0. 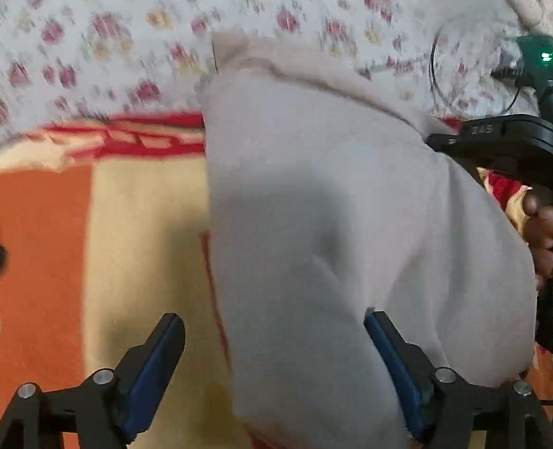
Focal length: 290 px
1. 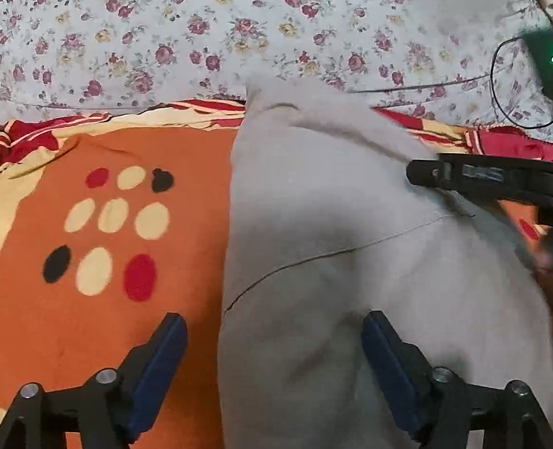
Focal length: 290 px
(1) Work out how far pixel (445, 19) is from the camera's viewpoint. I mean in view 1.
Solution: 348 mm
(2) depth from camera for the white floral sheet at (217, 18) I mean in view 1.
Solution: 310 mm
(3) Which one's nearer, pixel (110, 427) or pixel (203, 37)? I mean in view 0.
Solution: pixel (110, 427)
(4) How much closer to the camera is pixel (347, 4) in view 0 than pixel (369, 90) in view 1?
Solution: 82 mm
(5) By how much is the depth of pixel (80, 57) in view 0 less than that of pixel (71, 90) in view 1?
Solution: 98 mm
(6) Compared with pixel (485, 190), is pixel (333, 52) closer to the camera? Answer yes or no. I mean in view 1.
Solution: no
